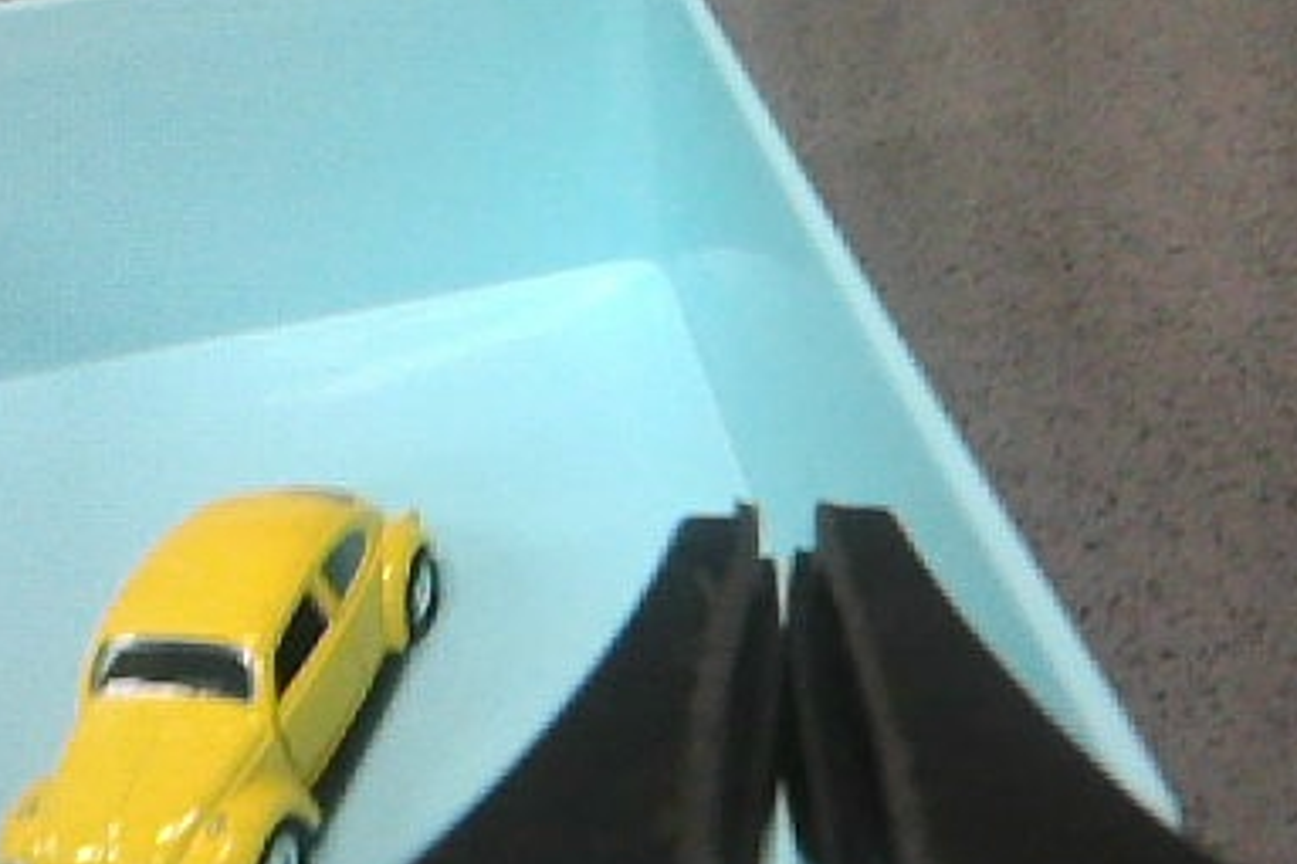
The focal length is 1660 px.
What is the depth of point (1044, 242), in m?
0.456
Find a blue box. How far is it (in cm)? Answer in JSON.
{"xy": [435, 225], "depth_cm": 43.9}
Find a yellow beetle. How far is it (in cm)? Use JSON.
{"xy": [248, 638], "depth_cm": 29.1}
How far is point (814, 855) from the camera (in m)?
0.106
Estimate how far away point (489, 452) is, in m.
0.390
